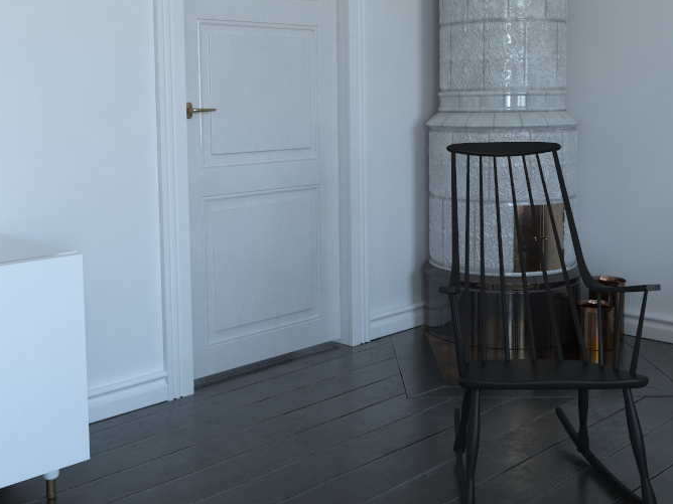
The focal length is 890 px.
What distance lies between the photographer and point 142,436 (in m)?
3.14

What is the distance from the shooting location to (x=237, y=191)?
146 inches

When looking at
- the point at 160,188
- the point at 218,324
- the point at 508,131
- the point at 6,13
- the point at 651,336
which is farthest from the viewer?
the point at 651,336

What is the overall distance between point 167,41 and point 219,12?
1.15 ft

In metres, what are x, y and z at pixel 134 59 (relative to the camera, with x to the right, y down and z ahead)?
(-0.75, -0.71, 3.22)

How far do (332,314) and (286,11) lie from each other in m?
1.42

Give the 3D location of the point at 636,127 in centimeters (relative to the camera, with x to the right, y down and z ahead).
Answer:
(142, -59, 423)

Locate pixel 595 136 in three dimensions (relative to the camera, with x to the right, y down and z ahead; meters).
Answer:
(1.27, -0.57, 4.38)

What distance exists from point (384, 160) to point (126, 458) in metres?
1.97

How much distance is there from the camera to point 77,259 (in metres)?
2.53

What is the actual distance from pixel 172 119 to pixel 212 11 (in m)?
0.51

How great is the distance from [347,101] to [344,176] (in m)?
0.35

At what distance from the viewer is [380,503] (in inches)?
104

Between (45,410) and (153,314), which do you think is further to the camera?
(153,314)

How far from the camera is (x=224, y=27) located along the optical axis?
11.7 feet

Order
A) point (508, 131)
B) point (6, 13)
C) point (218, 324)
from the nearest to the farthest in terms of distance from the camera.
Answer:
1. point (6, 13)
2. point (218, 324)
3. point (508, 131)

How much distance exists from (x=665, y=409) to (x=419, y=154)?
1.71 m

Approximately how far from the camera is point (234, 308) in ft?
12.4

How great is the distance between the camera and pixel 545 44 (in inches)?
159

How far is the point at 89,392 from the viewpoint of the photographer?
3.24 m

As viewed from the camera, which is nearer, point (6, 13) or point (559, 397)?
point (6, 13)

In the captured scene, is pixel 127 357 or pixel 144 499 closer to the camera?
pixel 144 499

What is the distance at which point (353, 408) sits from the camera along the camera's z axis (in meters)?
3.40
